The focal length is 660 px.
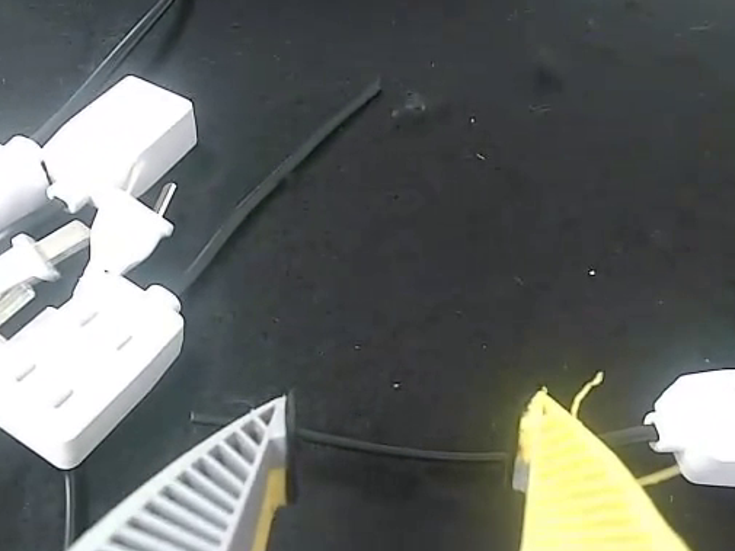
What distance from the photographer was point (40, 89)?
260 mm

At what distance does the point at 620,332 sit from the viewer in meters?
0.219

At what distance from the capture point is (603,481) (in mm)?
101

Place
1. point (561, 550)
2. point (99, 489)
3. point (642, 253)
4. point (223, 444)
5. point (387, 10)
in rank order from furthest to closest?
point (387, 10), point (642, 253), point (99, 489), point (223, 444), point (561, 550)

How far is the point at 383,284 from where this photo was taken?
22.2 cm

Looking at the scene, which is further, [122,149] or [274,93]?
[274,93]

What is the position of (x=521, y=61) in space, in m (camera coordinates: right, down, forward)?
(0.068, -0.094, 0.297)

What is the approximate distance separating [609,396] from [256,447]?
0.132m

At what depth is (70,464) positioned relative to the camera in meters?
0.168

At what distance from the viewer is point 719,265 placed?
0.785ft

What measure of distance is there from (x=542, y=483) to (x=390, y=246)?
0.449 ft

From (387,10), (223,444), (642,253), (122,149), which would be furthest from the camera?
(387,10)

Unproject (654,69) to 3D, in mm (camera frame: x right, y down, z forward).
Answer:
(128, -92, 302)

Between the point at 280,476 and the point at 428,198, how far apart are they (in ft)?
0.495

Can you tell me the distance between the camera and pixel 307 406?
19.4 cm

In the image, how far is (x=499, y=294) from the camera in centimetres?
22.4

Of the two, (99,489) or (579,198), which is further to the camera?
(579,198)

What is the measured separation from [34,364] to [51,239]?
4.9 cm

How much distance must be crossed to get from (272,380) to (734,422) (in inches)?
5.15

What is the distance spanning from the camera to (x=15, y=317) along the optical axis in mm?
200

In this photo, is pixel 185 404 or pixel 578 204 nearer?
pixel 185 404

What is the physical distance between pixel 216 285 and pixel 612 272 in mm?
136

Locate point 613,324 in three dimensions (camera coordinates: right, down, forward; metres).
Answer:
(0.081, 0.016, 0.220)
